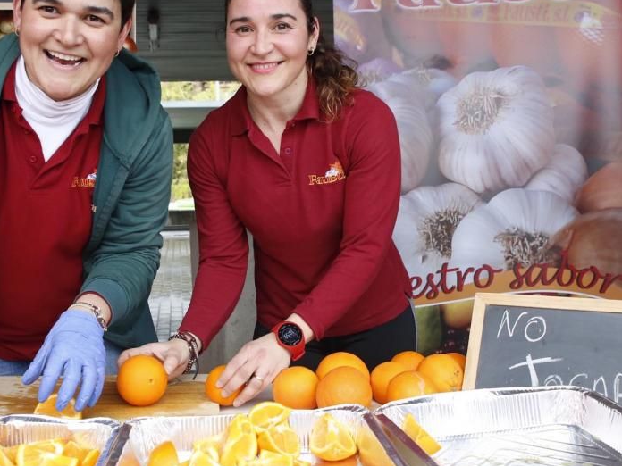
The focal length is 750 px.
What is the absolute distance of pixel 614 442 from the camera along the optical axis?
1549 millimetres

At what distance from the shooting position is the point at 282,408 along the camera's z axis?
4.93 feet

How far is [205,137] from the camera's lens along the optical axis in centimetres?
242

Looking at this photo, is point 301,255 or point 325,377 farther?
point 301,255

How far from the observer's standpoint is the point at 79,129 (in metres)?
2.15

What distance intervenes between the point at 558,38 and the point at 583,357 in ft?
8.12

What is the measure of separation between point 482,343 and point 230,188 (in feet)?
3.17

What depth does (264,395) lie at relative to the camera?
1965 millimetres

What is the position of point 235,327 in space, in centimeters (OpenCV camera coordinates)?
(-49, 61, 481)

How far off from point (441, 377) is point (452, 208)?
219 cm

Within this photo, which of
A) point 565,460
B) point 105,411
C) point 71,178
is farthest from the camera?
point 71,178

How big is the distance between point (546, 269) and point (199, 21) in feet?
19.9

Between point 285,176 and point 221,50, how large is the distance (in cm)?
853

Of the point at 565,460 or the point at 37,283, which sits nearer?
the point at 565,460

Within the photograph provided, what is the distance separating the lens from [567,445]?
1.55m

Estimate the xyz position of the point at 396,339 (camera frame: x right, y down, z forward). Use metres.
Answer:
(0.30, 0.37, 2.65)

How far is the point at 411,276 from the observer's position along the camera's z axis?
395 centimetres

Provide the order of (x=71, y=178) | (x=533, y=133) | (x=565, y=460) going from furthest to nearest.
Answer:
(x=533, y=133) → (x=71, y=178) → (x=565, y=460)

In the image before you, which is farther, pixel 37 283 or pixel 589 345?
pixel 37 283

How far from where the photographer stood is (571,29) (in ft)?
12.5

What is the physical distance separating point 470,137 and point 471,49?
1.48ft

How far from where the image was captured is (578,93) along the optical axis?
3835 mm

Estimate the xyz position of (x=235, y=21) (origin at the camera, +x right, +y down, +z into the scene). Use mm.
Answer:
(-224, -626, 2190)
